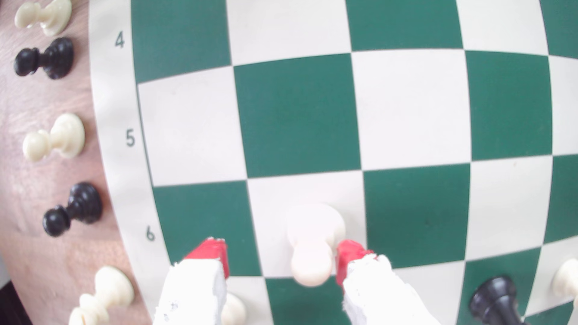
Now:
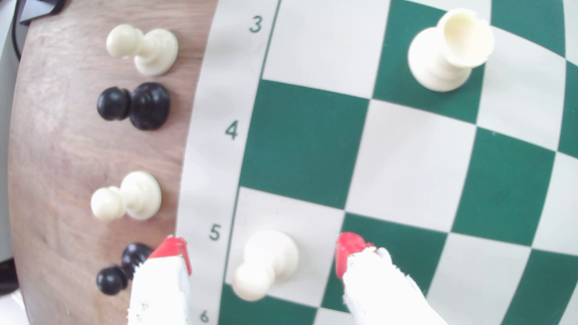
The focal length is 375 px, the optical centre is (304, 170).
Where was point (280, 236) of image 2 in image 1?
[182, 118]
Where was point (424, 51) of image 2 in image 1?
out of view
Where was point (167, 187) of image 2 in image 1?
[86, 118]
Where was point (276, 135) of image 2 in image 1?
[155, 29]
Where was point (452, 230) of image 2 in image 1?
[353, 54]
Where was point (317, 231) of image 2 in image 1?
[214, 99]
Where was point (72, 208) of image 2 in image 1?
[28, 182]
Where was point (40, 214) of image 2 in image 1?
[9, 205]
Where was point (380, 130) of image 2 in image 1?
out of view
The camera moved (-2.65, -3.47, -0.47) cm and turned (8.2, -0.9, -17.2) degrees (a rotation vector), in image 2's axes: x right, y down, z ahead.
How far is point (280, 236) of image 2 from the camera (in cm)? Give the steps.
Same point in image 1: (182, 118)
Lens distortion: too large to triangulate
Estimated depth ~ 12.7 cm
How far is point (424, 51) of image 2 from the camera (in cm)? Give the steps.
Same point in image 1: out of view, so can't triangulate
Estimated depth ~ 10.0 cm
